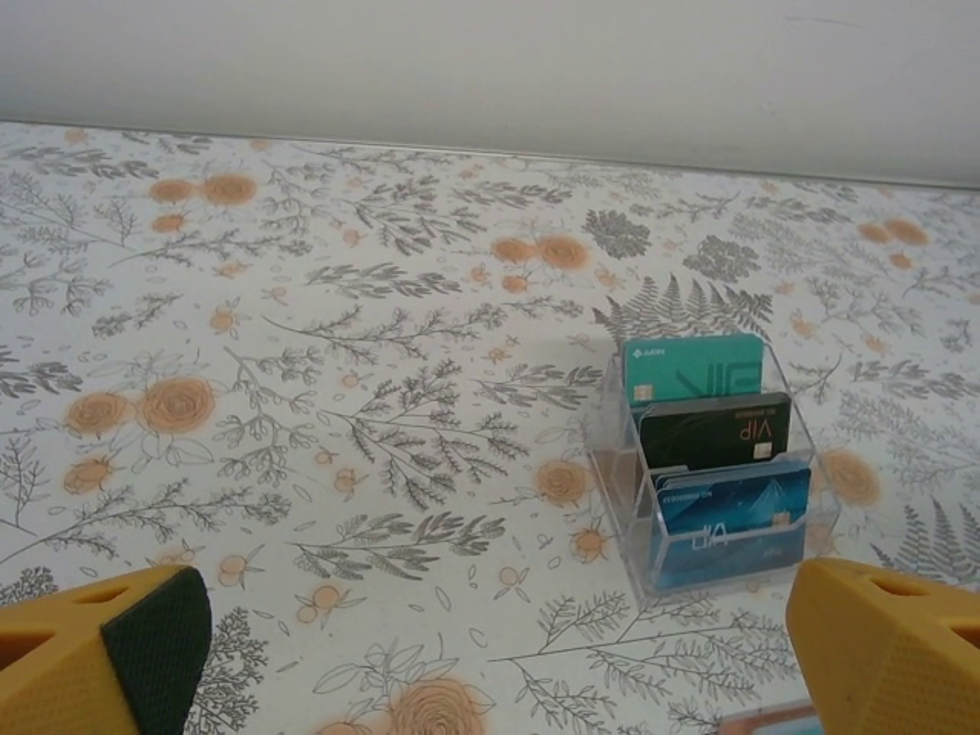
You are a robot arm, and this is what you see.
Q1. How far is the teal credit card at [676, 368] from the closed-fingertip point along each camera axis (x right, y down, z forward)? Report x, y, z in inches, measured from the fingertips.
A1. [4.1, -1.4, 9.2]

